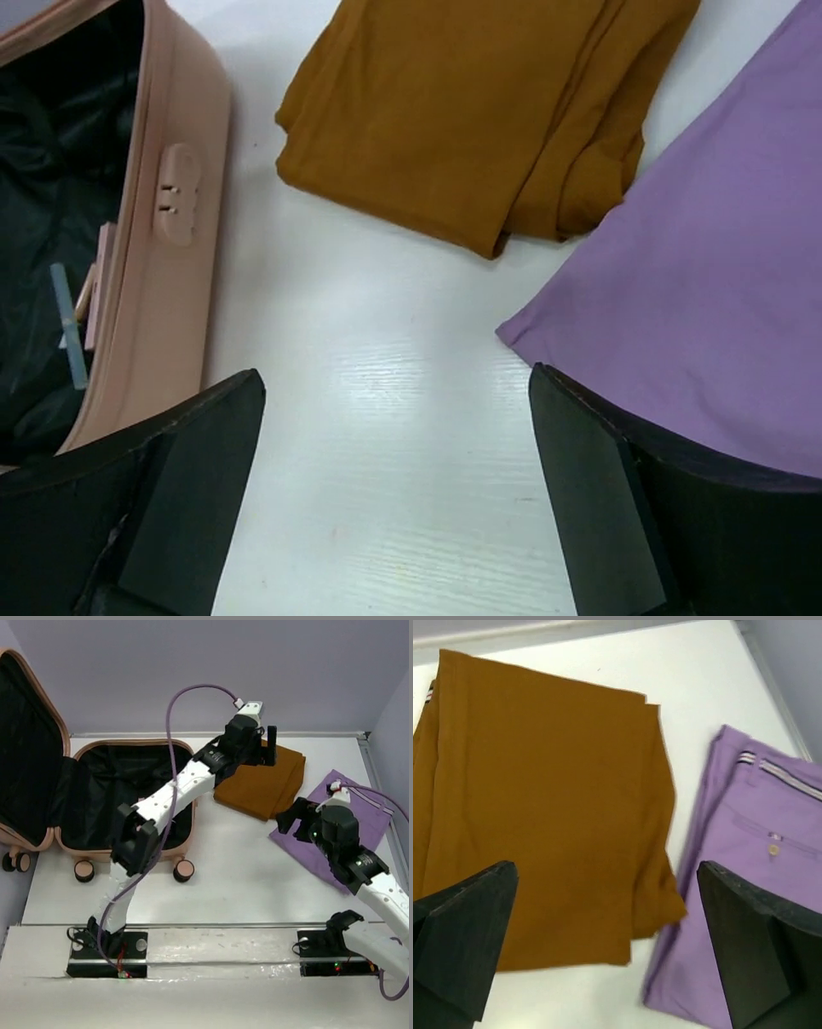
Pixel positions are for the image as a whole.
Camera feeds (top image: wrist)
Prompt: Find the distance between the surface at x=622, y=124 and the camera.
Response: 29.6cm

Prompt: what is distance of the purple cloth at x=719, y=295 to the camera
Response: 26.4cm

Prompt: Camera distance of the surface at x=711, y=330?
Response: 26.3cm

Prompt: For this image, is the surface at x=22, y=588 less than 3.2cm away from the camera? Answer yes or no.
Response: no

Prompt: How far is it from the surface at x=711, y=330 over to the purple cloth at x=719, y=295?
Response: 1.9cm

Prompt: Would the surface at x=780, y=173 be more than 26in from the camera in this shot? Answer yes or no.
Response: no

